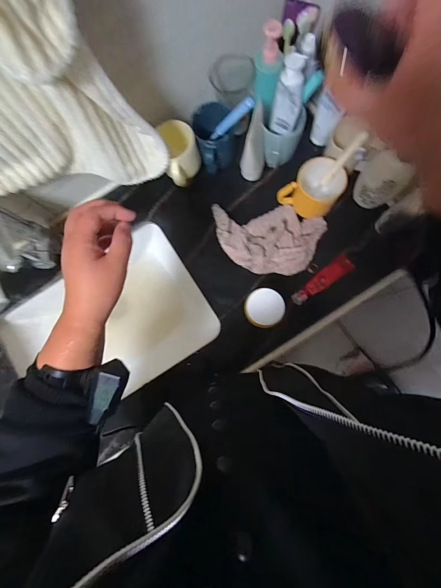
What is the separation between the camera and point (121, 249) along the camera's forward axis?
0.312m

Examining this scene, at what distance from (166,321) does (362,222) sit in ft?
1.623

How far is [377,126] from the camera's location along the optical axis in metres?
0.235

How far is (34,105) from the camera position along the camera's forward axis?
1.294 feet

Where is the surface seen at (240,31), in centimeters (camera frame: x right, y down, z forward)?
(3.4, -45.1, 49.4)

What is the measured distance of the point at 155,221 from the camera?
637 millimetres

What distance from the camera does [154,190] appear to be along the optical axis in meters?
0.656

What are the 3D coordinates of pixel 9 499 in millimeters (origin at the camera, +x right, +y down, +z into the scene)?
(-185, 181, 252)

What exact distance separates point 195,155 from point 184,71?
0.135m

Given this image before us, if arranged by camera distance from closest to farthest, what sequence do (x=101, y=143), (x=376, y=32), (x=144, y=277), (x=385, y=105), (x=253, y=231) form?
1. (x=385, y=105)
2. (x=376, y=32)
3. (x=101, y=143)
4. (x=253, y=231)
5. (x=144, y=277)

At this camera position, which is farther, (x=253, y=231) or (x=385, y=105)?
(x=253, y=231)

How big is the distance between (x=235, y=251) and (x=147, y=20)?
0.387m

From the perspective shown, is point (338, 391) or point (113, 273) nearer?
point (113, 273)

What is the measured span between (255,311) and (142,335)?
0.339m

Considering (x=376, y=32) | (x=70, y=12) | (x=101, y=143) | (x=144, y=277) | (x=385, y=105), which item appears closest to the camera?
(x=385, y=105)

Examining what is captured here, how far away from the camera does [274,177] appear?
664 mm

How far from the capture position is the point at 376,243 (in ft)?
1.883

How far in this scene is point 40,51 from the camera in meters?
0.283

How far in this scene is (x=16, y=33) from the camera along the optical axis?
262 mm

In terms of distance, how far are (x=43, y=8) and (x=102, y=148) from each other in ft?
0.624

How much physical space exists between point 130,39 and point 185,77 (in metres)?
0.110

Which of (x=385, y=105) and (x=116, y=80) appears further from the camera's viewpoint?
(x=116, y=80)

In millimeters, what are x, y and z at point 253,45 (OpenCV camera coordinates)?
(58, -439, 508)
